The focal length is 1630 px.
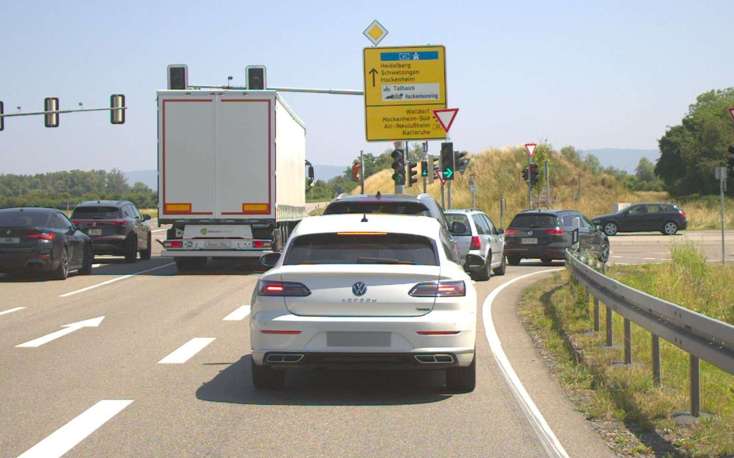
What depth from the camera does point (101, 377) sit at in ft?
47.2

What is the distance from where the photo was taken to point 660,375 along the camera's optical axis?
46.6 ft

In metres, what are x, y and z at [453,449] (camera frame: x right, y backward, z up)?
(0.54, -10.20, -1.37)

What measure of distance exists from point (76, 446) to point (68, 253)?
22290 millimetres

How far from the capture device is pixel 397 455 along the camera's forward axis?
9.97 m

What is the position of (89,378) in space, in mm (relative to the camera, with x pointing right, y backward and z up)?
(-2435, -14403, -1303)

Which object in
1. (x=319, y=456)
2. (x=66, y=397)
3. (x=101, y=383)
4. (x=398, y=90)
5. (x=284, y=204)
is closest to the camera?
(x=319, y=456)

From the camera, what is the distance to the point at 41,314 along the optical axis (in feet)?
74.4

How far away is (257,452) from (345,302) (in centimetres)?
245

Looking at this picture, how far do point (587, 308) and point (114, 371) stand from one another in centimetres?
1059

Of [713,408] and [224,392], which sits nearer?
[713,408]

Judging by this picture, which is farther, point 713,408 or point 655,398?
point 655,398

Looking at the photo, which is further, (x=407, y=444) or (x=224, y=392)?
(x=224, y=392)

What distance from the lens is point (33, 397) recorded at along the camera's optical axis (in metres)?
13.1

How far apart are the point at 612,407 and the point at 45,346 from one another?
24.3ft

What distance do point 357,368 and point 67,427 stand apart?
7.71 ft

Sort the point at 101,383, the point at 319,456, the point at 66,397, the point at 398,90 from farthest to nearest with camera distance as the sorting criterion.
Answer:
the point at 398,90 > the point at 101,383 > the point at 66,397 > the point at 319,456

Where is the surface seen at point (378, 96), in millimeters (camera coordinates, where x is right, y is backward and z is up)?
(375, -51729, 4161)

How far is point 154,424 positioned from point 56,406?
1.43 m

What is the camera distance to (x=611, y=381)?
46.5 feet

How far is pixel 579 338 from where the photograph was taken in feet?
62.7

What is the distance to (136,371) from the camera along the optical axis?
1490cm

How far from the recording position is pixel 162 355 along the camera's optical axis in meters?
16.3
